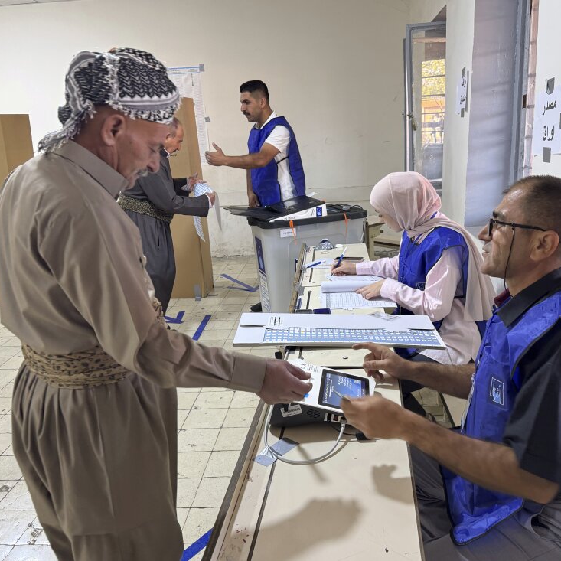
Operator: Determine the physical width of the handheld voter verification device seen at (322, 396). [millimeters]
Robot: Looks like 155 mm.
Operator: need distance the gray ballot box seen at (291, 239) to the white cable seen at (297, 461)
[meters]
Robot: Looks like 2.296 m.
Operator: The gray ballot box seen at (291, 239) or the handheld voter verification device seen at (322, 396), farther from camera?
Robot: My answer is the gray ballot box.
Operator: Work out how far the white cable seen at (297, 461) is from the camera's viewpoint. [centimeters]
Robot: That's 141.0 cm.
